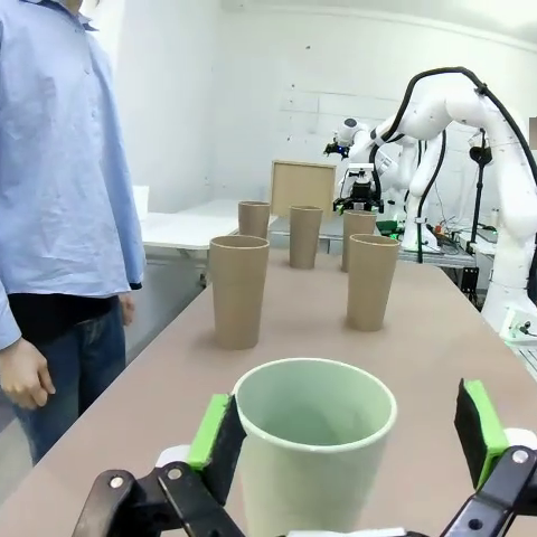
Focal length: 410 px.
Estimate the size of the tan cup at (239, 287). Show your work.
Physical size ≈ 17.5 cm
Opposite edges: (239, 235), (239, 349)
Size in pixels = 349 - 235 = 114 px
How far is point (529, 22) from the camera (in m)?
2.822
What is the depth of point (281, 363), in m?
0.240
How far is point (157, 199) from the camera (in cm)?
251.4
